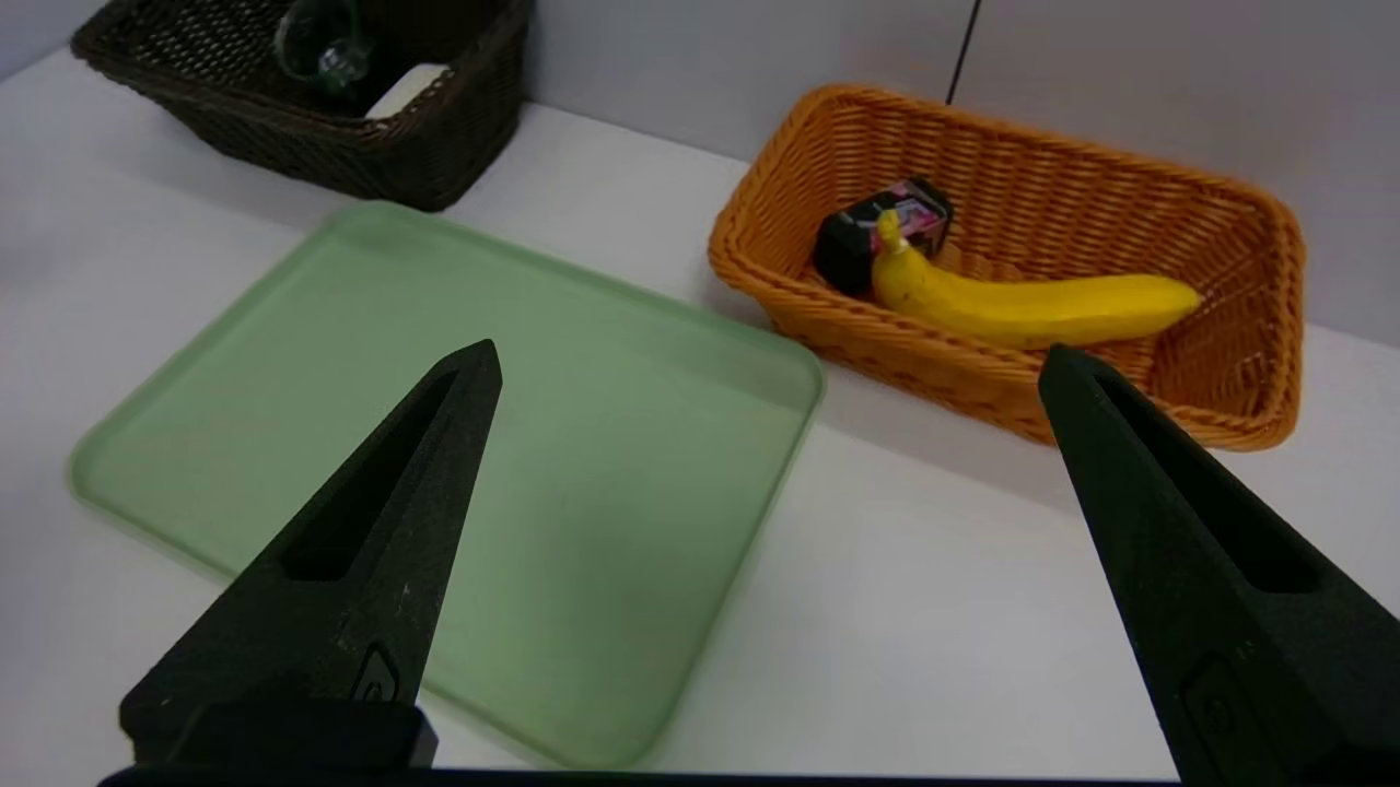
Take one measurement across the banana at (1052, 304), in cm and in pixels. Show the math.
Physical size ≈ 17.2 cm
Opposite edges: (874, 261), (1161, 331)
Apparent size = √((1161 - 874)² + (331 - 261)²) = 295 px
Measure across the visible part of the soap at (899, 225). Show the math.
Physical size ≈ 9.1 cm
Opposite edges: (818, 270), (947, 200)
Apparent size = √((947 - 818)² + (270 - 200)²) = 147 px
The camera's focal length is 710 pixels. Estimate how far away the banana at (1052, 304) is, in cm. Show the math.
Depth = focal length × physical size / apparent size = 710 × 17.2 / 295 = 41.4 cm
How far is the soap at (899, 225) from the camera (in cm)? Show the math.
Depth = focal length × physical size / apparent size = 710 × 9.1 / 147 = 44.0 cm
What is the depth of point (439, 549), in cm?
9.3
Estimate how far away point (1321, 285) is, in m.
0.45
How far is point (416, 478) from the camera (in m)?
0.09
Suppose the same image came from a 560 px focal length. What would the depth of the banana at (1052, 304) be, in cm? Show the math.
Depth = focal length × physical size / apparent size = 560 × 17.2 / 295 = 32.7 cm
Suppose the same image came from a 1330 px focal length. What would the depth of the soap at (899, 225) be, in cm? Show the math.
Depth = focal length × physical size / apparent size = 1330 × 9.1 / 147 = 82.3 cm
